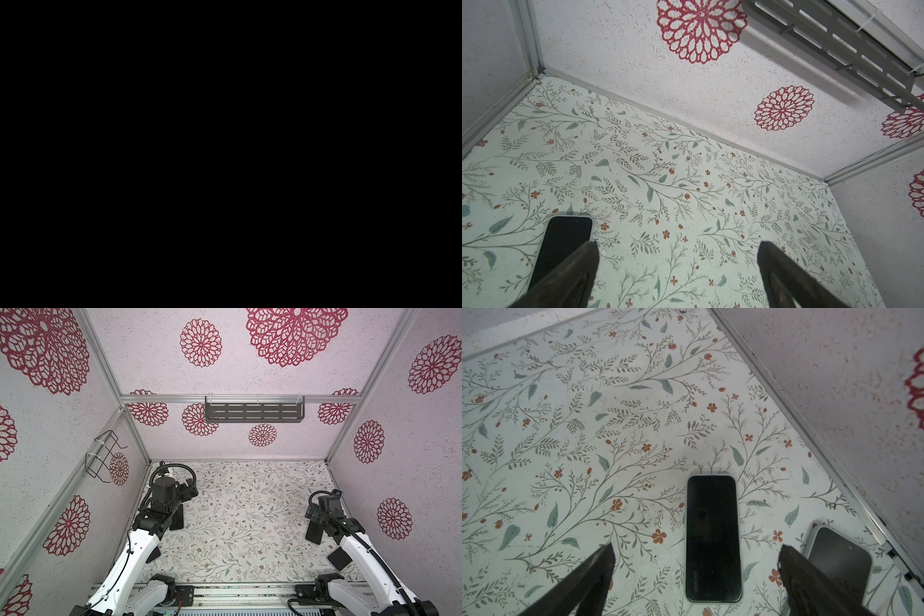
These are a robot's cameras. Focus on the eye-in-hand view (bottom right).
the phone @ [713, 538] distance along gripper axis	99 millimeters
the phone @ [713, 538] left-right relation to gripper	right
